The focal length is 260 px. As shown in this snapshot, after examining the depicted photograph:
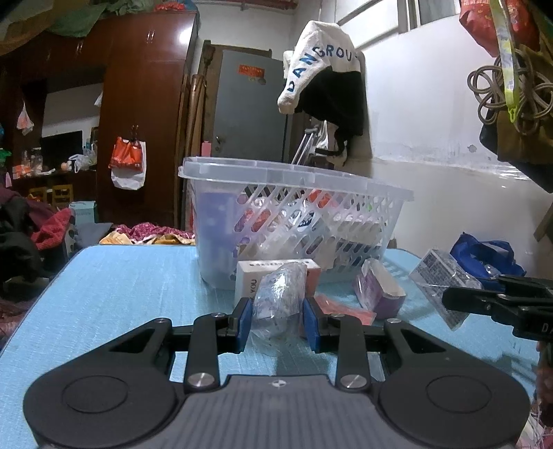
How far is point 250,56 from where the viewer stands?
2.108 metres

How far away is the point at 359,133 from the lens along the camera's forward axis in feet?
3.958

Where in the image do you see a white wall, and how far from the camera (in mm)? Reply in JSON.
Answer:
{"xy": [432, 121], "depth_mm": 774}

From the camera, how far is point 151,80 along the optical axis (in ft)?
5.620

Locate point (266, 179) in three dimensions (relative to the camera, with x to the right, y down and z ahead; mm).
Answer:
(-8, -56, 214)

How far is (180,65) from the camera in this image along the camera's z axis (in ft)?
5.683

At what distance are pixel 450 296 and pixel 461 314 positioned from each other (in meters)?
0.024

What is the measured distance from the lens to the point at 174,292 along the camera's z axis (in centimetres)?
24.4

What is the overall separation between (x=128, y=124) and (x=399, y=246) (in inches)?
88.52

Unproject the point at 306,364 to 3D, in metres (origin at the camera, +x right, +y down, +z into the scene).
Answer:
(0.022, 0.088, 0.175)

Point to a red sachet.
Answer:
[342, 309]

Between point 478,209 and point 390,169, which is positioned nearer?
point 478,209

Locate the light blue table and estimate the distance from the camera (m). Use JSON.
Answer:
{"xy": [121, 276], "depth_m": 0.252}

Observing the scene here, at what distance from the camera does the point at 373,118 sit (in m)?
1.126

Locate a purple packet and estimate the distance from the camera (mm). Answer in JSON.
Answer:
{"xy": [378, 288], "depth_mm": 237}

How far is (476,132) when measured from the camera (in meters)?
0.592

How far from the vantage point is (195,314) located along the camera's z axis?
0.216 metres

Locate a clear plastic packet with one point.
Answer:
(280, 297)

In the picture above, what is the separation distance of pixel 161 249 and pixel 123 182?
2.027 m

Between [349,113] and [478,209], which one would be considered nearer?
[478,209]

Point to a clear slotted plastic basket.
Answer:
[346, 193]

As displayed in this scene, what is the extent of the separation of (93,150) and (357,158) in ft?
7.683

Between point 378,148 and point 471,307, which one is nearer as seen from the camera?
point 471,307
